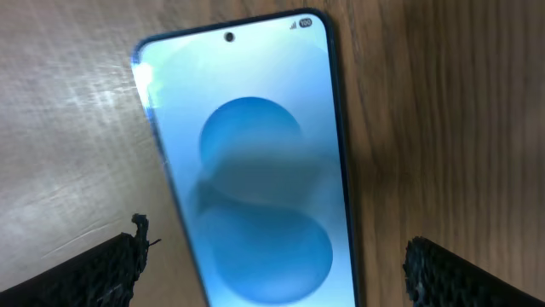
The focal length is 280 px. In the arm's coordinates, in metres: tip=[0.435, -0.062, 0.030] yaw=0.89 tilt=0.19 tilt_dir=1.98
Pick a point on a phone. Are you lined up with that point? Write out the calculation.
Phone: at (255, 162)
Going straight down, the gripper lands at: (266, 209)
Offset right in the picture ≈ -0.005 m
Offset up in the picture ≈ 0.022 m
Picture right, in the arm's axes = (cos(yaw), sin(yaw)) = (cos(0.89), sin(0.89)) = (0.629, 0.777)
Picture up, in the arm's axes = (-sin(yaw), cos(yaw)) = (-0.777, 0.629)
Move = offset right × picture right + offset up × picture up = -0.005 × (0.629, 0.777) + 0.022 × (-0.777, 0.629) = (-0.020, 0.010) m
Target = tip + move = (0.435, -0.062) + (-0.020, 0.010) = (0.415, -0.052) m
Length of the move = √((-0.020)² + 0.010²) = 0.022 m
Lined up (within 0.02 m)? 0.022 ≥ 0.02, so no
